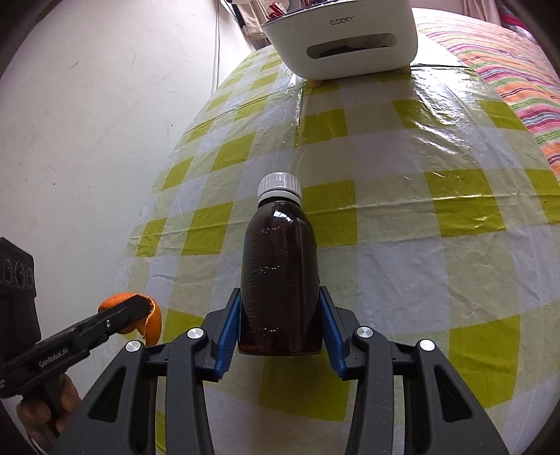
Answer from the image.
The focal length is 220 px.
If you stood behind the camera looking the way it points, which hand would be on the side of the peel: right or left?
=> left
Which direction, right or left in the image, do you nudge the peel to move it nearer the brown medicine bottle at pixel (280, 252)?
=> right
